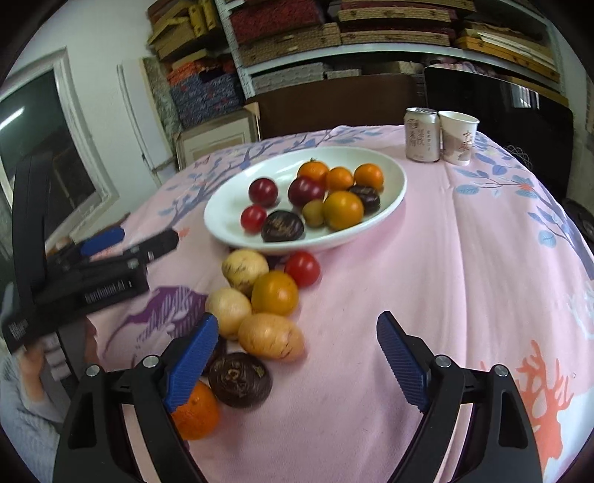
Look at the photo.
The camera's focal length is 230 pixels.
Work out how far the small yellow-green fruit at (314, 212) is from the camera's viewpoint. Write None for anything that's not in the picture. 229 millimeters
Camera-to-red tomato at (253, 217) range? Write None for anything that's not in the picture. 253 millimeters
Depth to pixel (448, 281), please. 162 millimeters
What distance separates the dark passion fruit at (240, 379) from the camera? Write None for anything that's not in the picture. 128 millimeters
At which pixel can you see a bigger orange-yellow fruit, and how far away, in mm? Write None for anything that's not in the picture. (342, 210), 210 millimeters
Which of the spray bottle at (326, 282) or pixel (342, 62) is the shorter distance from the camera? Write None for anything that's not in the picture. None
